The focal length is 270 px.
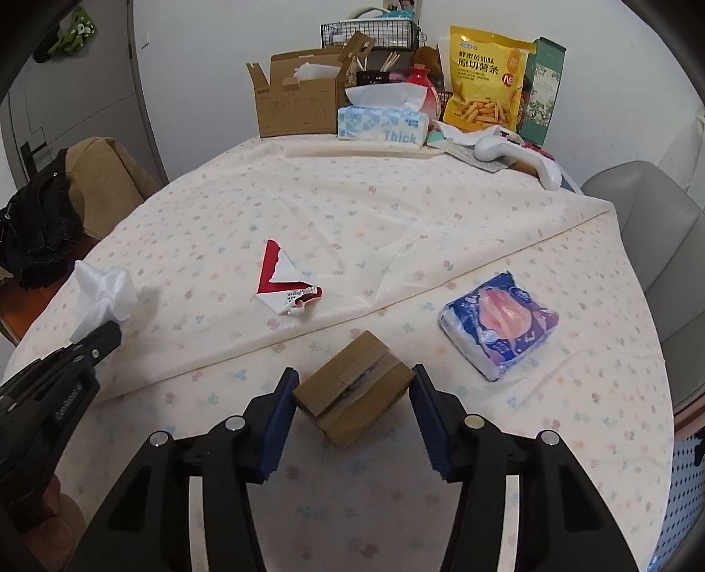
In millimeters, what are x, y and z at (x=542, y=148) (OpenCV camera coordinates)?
(558, -451, 551)

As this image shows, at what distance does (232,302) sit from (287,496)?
0.430ft

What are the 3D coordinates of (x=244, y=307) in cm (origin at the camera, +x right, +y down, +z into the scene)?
(-7.3, 0.4, 17.4)

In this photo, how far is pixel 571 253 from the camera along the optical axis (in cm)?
21.9

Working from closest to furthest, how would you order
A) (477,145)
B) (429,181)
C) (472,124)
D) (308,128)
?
1. (429,181)
2. (477,145)
3. (308,128)
4. (472,124)

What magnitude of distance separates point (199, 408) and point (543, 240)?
0.332 meters

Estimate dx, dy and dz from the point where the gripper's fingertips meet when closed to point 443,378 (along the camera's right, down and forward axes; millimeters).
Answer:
(50, 7, 14)

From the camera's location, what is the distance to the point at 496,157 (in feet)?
1.179

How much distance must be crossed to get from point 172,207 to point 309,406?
0.328 metres

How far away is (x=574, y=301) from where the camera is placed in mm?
177

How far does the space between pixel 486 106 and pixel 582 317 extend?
56.2 cm

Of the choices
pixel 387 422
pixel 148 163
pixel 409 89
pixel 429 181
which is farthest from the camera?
pixel 148 163

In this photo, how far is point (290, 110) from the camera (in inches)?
15.56

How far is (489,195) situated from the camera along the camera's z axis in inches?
9.58

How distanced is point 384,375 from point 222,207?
0.264 m

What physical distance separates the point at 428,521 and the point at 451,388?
75mm

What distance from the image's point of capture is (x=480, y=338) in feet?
0.461

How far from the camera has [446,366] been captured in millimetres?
148

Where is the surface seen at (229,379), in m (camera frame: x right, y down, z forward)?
(-0.072, 0.046, 0.142)

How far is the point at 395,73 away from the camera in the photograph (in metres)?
0.537

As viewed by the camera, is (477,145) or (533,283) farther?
(477,145)

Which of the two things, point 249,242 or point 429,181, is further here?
point 429,181

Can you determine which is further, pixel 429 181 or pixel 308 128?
pixel 308 128

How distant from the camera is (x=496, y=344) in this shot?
0.136 metres

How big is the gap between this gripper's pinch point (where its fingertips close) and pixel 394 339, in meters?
0.041

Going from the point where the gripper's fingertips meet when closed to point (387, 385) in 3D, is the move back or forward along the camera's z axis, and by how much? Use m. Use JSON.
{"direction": "back", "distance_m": 0.025}

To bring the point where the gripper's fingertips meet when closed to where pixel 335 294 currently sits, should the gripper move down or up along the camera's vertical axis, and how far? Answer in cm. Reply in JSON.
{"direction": "up", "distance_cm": 4.2}
